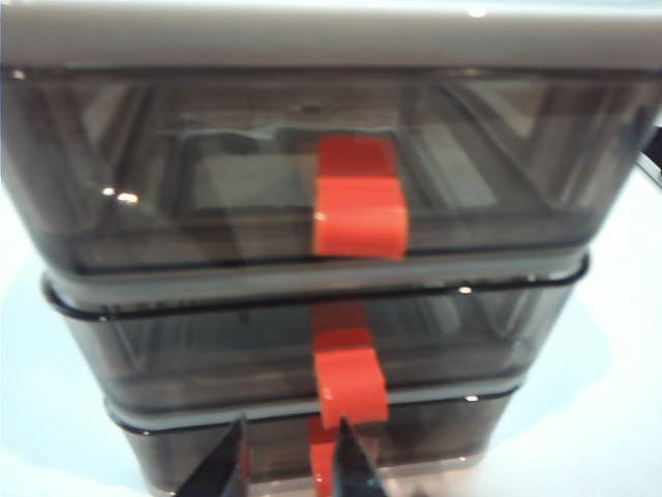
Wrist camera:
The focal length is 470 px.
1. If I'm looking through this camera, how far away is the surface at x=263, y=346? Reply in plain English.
The camera is separated from the surface at x=263, y=346 by 0.126 m.
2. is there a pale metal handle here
no
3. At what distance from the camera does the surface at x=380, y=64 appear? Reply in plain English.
The surface at x=380, y=64 has a depth from the camera of 0.082 m.
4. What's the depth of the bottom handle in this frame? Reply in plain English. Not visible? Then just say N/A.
The bottom handle sits 0.151 m from the camera.
